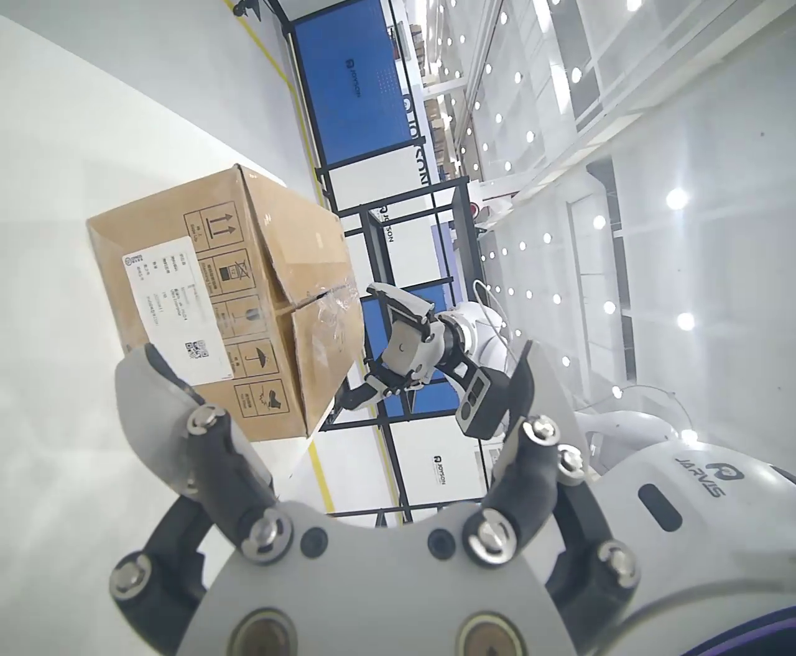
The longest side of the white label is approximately 12.4 cm.
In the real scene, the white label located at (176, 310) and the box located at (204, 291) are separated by 3.4 cm, point to point.
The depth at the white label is 25.3 cm.
